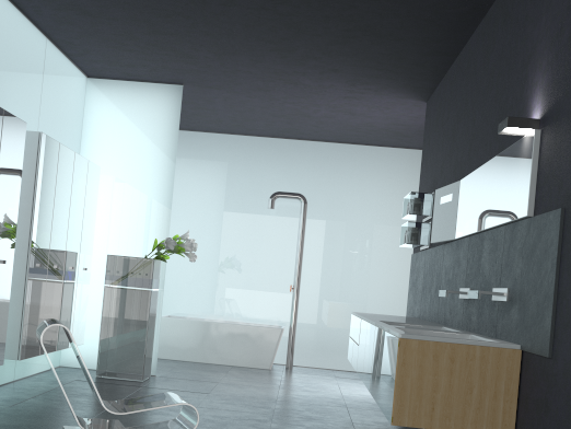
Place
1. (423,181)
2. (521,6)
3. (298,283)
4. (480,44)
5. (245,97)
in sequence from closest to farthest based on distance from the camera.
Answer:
(521,6), (480,44), (423,181), (245,97), (298,283)

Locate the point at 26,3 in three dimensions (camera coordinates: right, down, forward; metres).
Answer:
(-2.50, -2.03, 9.34)

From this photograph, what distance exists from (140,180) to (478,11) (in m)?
5.49

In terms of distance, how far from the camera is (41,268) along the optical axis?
963cm

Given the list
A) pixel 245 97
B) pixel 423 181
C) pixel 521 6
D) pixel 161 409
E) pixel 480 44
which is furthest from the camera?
pixel 245 97

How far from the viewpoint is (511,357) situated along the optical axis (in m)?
5.88

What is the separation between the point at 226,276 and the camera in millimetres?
16218

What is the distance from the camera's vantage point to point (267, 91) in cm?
1261

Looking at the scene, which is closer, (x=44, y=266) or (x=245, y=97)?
(x=44, y=266)

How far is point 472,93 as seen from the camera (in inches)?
350

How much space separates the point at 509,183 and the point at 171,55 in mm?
5434

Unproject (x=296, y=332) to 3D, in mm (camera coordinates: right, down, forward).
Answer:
(187, 1961, 16114)

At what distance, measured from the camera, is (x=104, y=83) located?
12592mm

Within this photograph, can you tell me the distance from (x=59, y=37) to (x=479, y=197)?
5247mm

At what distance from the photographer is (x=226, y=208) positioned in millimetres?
16298

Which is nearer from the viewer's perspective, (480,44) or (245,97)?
(480,44)

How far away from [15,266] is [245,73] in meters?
3.91

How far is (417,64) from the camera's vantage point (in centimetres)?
1050

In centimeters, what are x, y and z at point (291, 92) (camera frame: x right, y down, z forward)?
(7, -156, 1255)

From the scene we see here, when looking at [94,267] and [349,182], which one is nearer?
[94,267]

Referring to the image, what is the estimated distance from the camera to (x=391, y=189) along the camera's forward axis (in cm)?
1628

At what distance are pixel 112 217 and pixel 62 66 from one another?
2.12 meters

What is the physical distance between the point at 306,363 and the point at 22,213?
7828 millimetres
